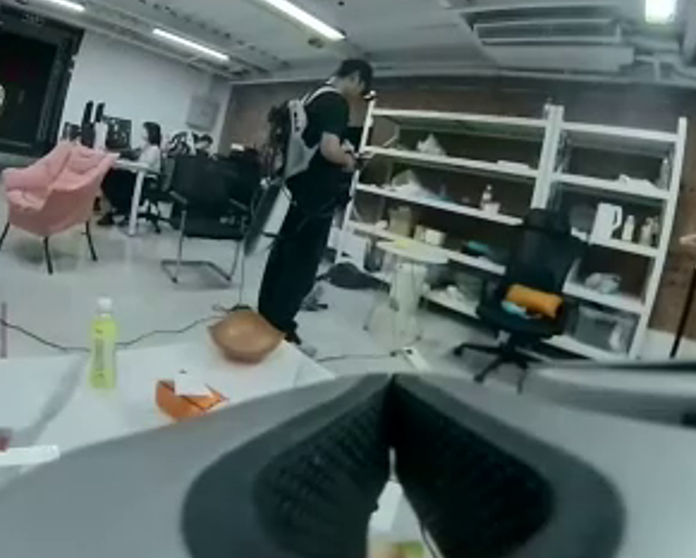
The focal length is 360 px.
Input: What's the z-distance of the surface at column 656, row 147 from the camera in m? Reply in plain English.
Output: The surface at column 656, row 147 has a depth from the camera of 2.08 meters.
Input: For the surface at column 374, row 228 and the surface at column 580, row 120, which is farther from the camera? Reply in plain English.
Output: Of the surface at column 374, row 228 and the surface at column 580, row 120, the one sitting further away is the surface at column 374, row 228.
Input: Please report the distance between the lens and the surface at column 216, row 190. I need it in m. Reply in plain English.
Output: Looking through the camera, the surface at column 216, row 190 is about 2.96 meters away.
